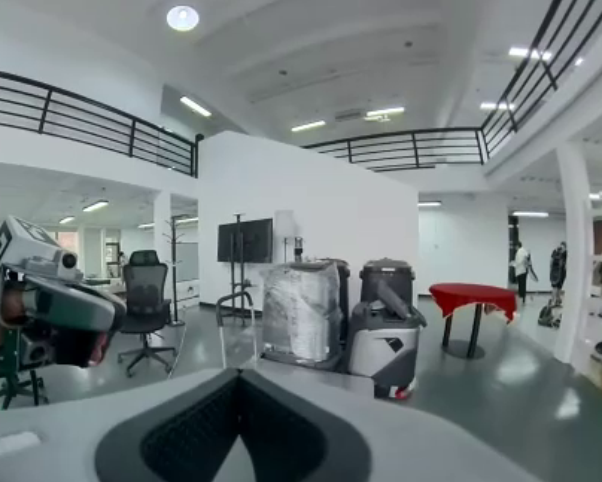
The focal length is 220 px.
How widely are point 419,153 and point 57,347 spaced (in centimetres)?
547.1

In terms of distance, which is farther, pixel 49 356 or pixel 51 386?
pixel 51 386

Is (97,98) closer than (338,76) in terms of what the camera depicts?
Yes

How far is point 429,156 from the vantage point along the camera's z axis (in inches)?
174.21

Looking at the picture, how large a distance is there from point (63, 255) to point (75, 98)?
12.969 ft

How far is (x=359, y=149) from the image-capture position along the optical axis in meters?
4.876

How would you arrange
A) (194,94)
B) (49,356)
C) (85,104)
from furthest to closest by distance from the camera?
(194,94), (85,104), (49,356)

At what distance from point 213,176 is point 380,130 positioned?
592.3cm

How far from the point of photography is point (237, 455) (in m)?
0.919

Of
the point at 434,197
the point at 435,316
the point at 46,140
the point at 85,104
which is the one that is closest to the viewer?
the point at 46,140

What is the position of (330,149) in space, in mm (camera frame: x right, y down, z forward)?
(706, -2067, 5099)

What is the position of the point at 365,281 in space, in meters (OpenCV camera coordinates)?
(0.720, 0.439, 2.505)

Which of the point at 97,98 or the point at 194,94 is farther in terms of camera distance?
the point at 194,94

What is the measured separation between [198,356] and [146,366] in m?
0.572

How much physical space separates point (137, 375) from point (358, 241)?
3121 mm

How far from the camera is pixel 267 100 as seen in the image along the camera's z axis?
255.97 inches

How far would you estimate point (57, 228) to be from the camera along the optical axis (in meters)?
4.421

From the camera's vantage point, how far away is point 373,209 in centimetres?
323.2

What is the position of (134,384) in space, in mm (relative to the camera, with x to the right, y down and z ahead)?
(-1347, 1233, 1345)

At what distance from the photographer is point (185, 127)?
18.041 feet

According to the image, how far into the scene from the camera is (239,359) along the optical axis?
166.8cm

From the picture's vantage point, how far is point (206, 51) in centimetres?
420.3

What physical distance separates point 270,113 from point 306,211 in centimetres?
547.2
